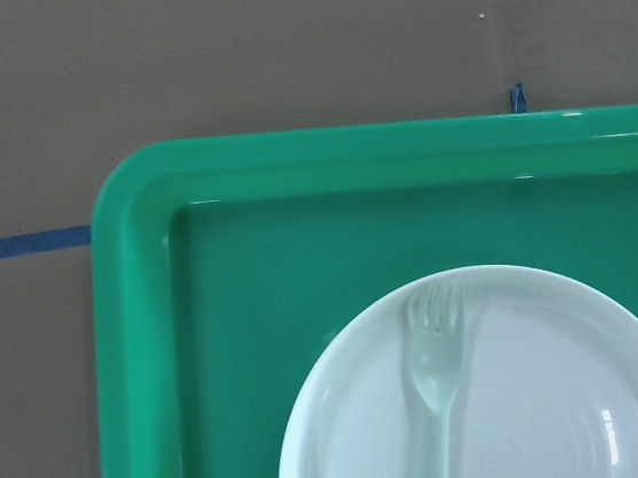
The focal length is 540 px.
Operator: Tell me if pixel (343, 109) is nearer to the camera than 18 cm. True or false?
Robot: False
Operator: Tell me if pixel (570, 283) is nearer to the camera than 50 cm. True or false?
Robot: True
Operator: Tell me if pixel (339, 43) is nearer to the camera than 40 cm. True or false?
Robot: True
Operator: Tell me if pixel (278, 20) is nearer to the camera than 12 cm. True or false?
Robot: False
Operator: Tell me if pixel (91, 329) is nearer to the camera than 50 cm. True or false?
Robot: True
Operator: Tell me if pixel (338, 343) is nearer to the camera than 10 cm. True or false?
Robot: False
